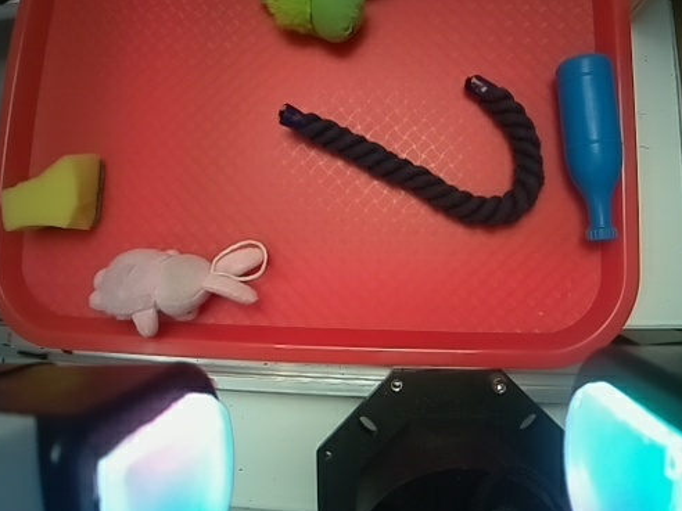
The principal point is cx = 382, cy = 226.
Question: Where would the pink plush bunny be in the camera's coordinate system (x right, y down, z forward)? Give x, y, z in millimetres.
Answer: (-124, 31, 263)

Question: What is the position of the blue bottle in millimetres, measured from the camera along the axes x right, y down, z forward?
Answer: (122, -54, 268)

Question: Where in 3D space is the green sponge, relative to the camera? Use the camera axes x right, y down, z forward and give the answer in millimetres.
Answer: (-202, -20, 271)

